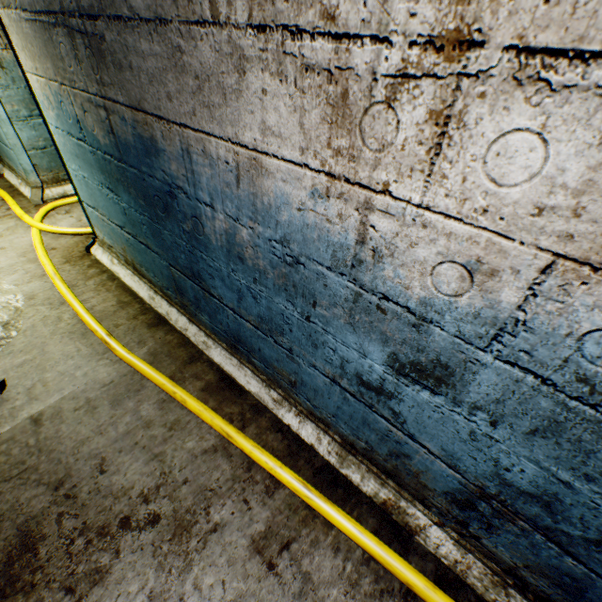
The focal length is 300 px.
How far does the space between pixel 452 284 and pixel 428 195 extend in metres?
0.26

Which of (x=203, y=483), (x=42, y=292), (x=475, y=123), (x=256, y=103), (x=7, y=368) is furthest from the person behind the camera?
(x=42, y=292)

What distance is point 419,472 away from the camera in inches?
55.6

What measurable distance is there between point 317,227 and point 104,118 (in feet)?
5.19

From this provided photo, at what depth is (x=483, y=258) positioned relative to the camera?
30.3 inches

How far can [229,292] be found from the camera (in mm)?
1787

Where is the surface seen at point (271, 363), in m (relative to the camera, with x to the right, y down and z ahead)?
(-0.19, 0.39, 1.88)

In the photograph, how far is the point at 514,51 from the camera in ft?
1.84

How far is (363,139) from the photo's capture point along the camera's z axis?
0.82 metres

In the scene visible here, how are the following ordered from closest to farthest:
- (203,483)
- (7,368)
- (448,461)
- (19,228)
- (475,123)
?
(475,123) < (448,461) < (203,483) < (7,368) < (19,228)

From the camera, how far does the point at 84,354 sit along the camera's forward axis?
2301mm

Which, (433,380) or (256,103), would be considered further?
(433,380)

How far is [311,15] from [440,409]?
4.21ft

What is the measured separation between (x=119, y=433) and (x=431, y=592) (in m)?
1.87

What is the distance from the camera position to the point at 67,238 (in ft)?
11.4

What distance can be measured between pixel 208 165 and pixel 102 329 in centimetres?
181

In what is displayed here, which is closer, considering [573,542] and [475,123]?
[475,123]

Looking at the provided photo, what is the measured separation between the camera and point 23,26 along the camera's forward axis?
73.7 inches

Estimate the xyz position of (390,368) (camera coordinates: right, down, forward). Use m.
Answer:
(0.36, 0.27, 1.19)

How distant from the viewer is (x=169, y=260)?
84.5 inches

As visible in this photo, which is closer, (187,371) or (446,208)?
(446,208)

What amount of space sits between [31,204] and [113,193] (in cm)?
289

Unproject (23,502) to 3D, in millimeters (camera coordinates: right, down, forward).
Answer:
(-1463, 1062, 1584)
